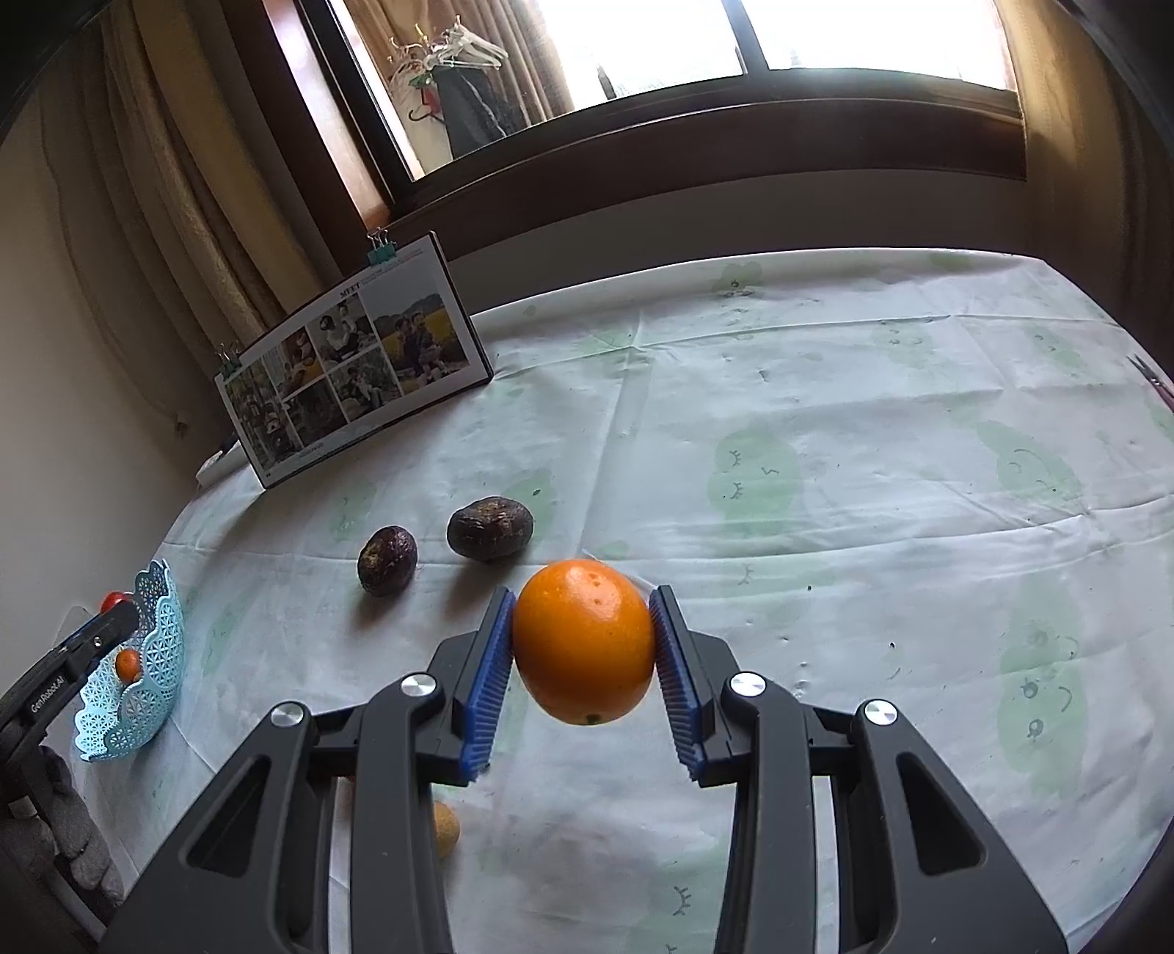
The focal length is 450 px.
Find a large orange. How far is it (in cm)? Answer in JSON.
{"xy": [585, 650], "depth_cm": 9.5}
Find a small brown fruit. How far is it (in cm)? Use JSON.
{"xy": [389, 555], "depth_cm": 21.8}
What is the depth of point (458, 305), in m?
0.349
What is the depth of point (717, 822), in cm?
10.5
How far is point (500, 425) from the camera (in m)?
0.310
